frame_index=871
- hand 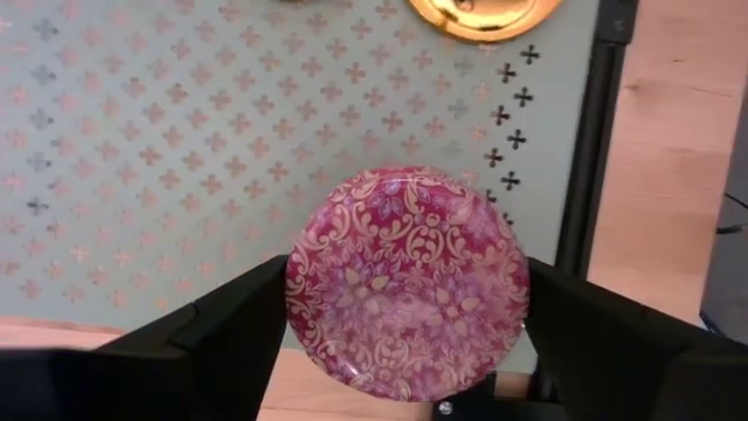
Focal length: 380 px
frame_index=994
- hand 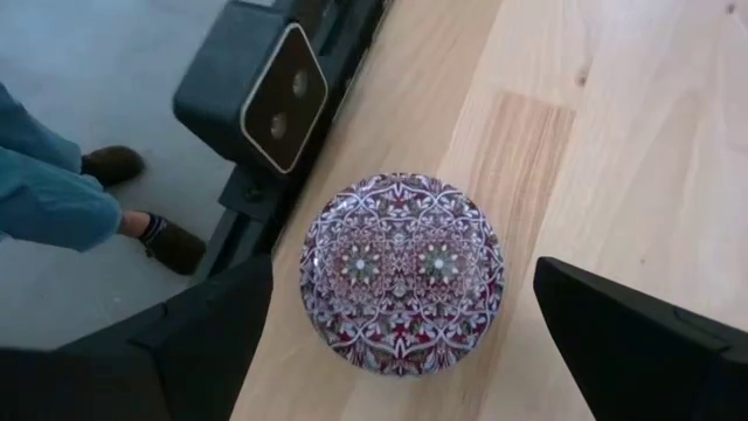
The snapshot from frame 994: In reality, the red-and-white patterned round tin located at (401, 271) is 60 mm wide.
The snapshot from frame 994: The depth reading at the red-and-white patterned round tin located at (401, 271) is 110 mm.
